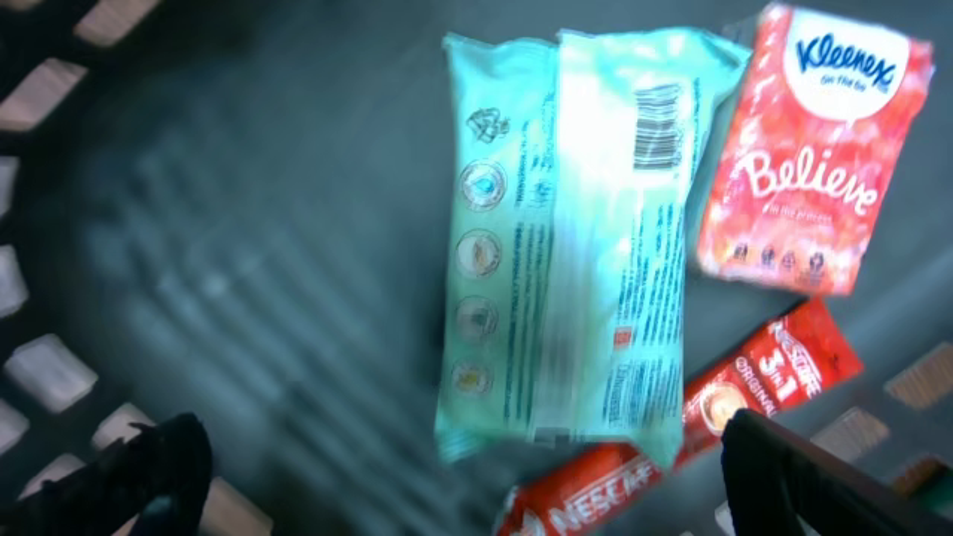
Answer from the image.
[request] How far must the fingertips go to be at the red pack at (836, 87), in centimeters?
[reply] Close to 13 cm.
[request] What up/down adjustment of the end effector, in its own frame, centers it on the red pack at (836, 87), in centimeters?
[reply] The gripper should go 6 cm up.
